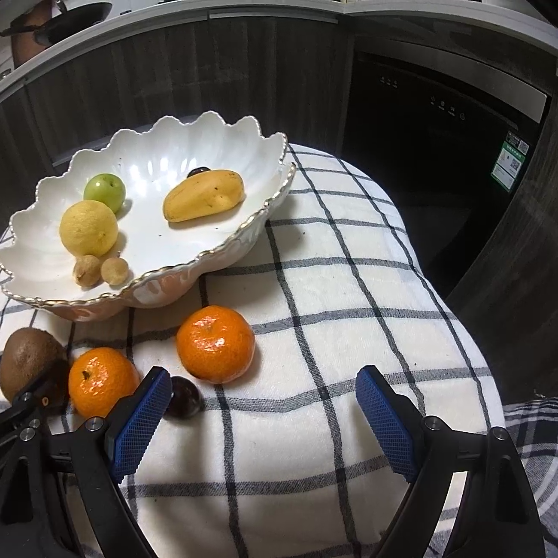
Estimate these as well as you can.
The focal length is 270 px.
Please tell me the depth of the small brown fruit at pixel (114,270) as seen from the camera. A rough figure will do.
18 centimeters
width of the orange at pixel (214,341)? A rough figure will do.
4 centimeters
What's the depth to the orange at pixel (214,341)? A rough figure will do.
14 centimeters
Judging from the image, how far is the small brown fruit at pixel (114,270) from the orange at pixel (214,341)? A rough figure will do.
11 centimeters
